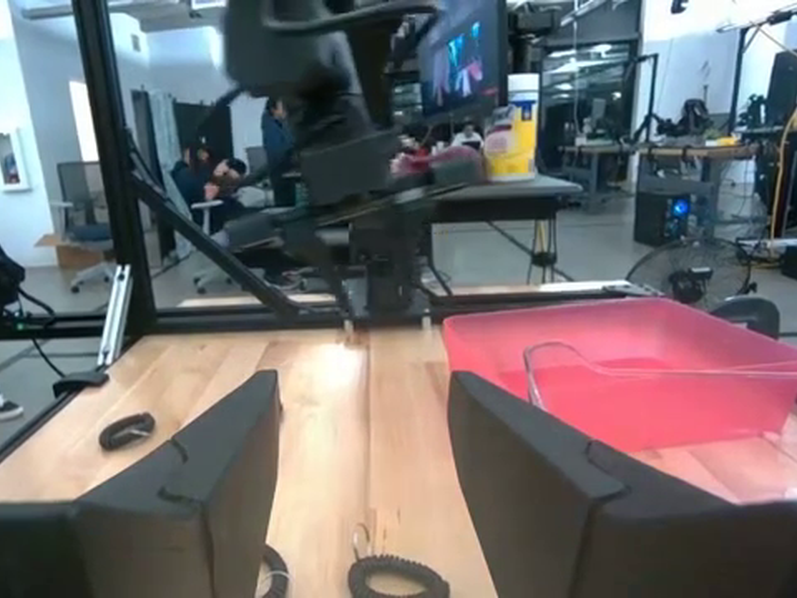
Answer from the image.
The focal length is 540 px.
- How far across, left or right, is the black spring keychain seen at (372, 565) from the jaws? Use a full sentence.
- Lining my fingers up with the black spring keychain seen at (372, 565) takes a sideways move of 2.3 cm to the right.
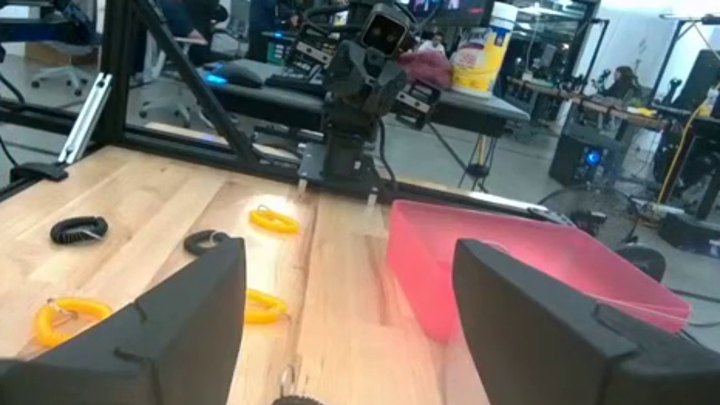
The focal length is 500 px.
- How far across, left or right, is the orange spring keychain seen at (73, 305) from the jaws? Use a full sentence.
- Lining my fingers up with the orange spring keychain seen at (73, 305) takes a sideways move of 19.0 cm to the left.
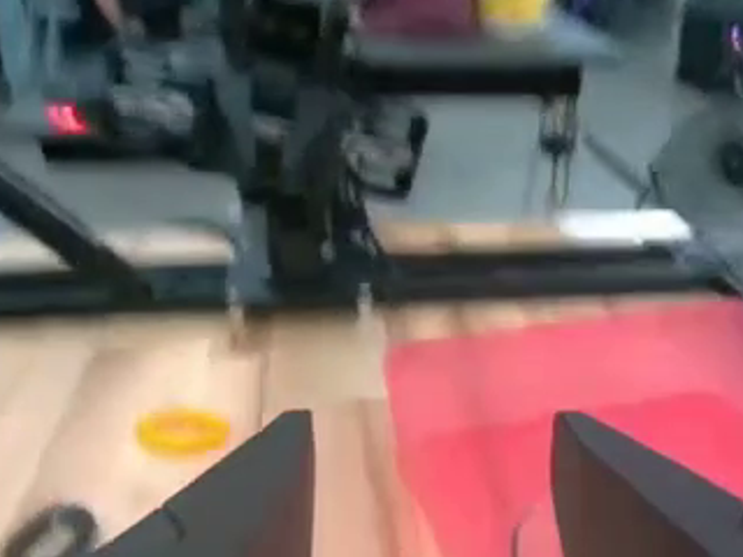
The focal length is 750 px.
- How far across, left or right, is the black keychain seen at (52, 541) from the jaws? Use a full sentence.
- Lining my fingers up with the black keychain seen at (52, 541) takes a sideways move of 18.4 cm to the left.
